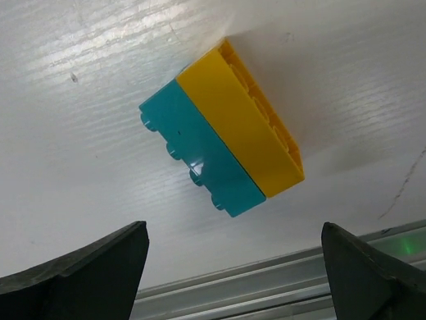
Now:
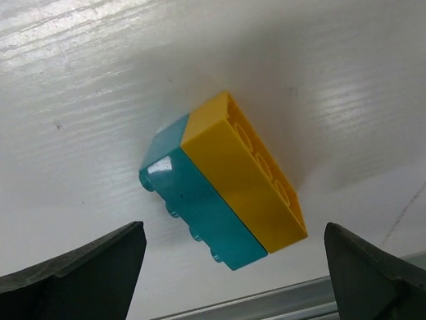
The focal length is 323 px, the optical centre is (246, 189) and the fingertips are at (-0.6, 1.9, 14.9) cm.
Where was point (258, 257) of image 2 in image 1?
[257, 202]
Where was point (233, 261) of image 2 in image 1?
[234, 207]
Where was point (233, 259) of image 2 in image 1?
[233, 205]
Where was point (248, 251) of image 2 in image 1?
[247, 196]
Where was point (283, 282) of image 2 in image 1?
[293, 250]
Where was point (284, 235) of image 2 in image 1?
[282, 178]
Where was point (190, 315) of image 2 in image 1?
[201, 287]
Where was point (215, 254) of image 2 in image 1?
[217, 203]
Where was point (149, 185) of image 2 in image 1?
[151, 125]
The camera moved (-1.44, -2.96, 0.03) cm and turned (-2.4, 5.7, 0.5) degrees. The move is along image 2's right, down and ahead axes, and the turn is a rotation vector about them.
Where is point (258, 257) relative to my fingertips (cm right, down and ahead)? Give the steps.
Same point in image 1: (257, 202)
Lens distortion: small
Corrected for the turn = (257, 202) rotated by (2.4, -5.7, -0.5) degrees = (225, 189)
Parallax in y = 189 - 257 = -68 px
Pixels from centre = 189 - 189 = 0 px
Depth = (focal length * move down - pixels from centre * move ahead) / parallax = (323 * (-2.96) - 0 * 0.03) / (-68) = (-956.08 - 0) / (-68) = -956.08 / (-68) = 14.1 cm
Right of the camera = (x - centre x) * depth / focal length = (258 - 246) * 14.1 / 323 = 0.5 cm
Down from the camera = (y - centre y) * depth / focal length = (257 - 189) * 14.1 / 323 = 3.0 cm
Offset = (right, down, depth) - fingertips = (0.5, 3.0, 14.1) - (-0.6, 1.9, 14.9) = (1.1, 1.1, -0.8) cm
If I closed now, would that point be between the fingertips? yes
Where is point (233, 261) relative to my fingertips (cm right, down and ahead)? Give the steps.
Same point in image 1: (234, 207)
Lens distortion: small
Corrected for the turn = (234, 207) rotated by (2.4, -5.7, -0.5) degrees = (202, 194)
Parallax in y = 194 - 261 = -67 px
Pixels from centre = 194 - 189 = 5 px
Depth = (focal length * move down - pixels from centre * move ahead) / parallax = (323 * (-2.96) - 5 * 0.03) / (-67) = (-956.08 - 0.15) / (-67) = -956.23 / (-67) = 14.3 cm
Right of the camera = (x - centre x) * depth / focal length = (233 - 246) * 14.3 / 323 = -0.6 cm
Down from the camera = (y - centre y) * depth / focal length = (261 - 189) * 14.3 / 323 = 3.2 cm
Offset = (right, down, depth) - fingertips = (-0.6, 3.2, 14.3) - (-0.6, 1.9, 14.9) = (0.0, 1.3, -0.6) cm
If I closed now, would that point be between the fingertips? yes
